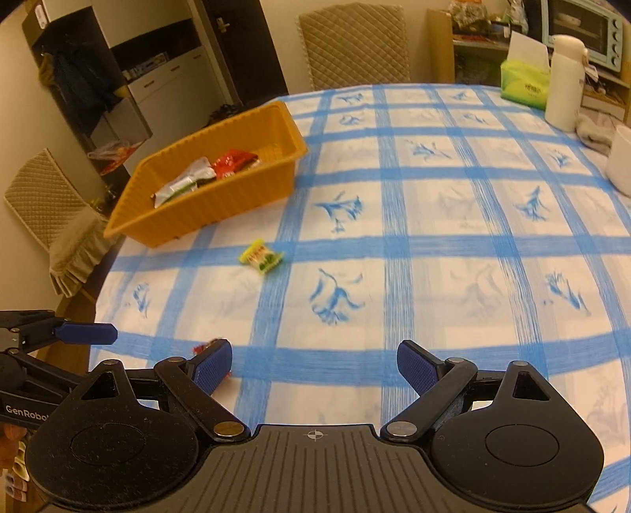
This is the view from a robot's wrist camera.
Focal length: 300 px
Which is the far one, the yellow-green candy at pixel (261, 255) or the green tissue pack at pixel (524, 83)?
the green tissue pack
The orange basket at pixel (221, 209) — depth? Use mm.
341 mm
Hey, how wide's the yellow-green candy at pixel (261, 255)? Use mm.
25 mm
I'd like to know the distance between the orange basket at pixel (221, 209) and the yellow-green candy at pixel (261, 255). Use mm.
101 mm
